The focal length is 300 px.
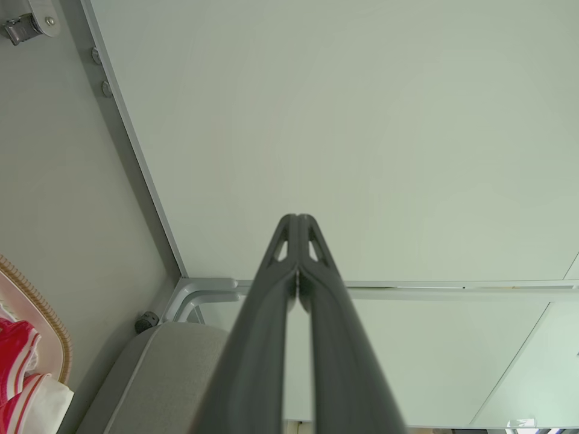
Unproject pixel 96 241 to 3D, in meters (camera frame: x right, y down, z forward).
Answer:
(-0.440, 0.056, 0.666)

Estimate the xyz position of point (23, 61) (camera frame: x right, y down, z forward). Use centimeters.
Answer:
(-46.4, -27.2, 48.1)

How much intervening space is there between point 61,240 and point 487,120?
0.889m

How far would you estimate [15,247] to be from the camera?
48.2cm

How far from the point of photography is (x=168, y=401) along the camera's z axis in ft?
1.881

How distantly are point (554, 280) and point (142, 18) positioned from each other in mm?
1222

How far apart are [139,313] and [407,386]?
41.43 inches

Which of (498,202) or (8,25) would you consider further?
(498,202)

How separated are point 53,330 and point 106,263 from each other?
32.0 centimetres

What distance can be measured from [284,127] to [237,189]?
0.671 feet

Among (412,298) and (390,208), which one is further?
(412,298)

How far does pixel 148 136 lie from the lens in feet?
2.218

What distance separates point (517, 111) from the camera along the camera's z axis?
56.4 centimetres

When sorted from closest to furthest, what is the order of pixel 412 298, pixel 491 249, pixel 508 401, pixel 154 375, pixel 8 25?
pixel 8 25 → pixel 154 375 → pixel 491 249 → pixel 412 298 → pixel 508 401

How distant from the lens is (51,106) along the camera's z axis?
54.1 centimetres

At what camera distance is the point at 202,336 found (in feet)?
2.300

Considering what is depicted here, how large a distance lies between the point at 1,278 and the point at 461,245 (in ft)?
3.021

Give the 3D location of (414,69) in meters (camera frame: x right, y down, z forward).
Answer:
(0.236, -0.280, 0.544)

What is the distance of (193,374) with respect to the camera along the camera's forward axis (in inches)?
24.32

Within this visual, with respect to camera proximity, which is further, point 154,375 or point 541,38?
point 154,375

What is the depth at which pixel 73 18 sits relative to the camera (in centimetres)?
57.9

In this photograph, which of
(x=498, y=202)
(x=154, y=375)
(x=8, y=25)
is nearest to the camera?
(x=8, y=25)

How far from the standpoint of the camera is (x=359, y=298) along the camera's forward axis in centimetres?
91.3
